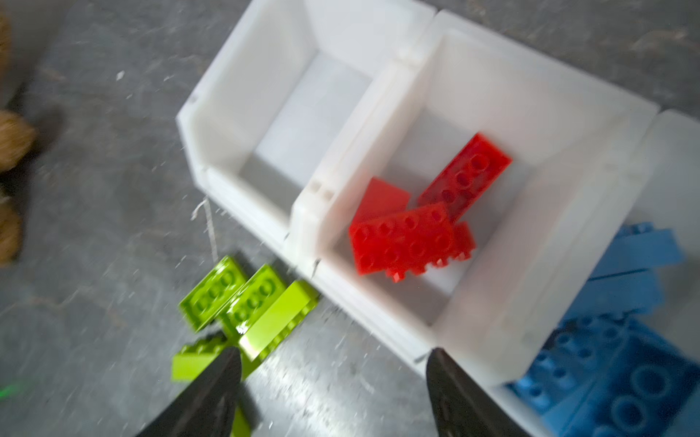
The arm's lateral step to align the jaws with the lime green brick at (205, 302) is 11.9 cm left.
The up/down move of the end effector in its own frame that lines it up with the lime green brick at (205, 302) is 8.0 cm down.
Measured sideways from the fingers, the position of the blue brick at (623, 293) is 17.5 cm right.
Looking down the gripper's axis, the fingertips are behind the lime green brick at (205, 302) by 10.9 cm.
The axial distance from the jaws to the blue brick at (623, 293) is 4.9 cm.
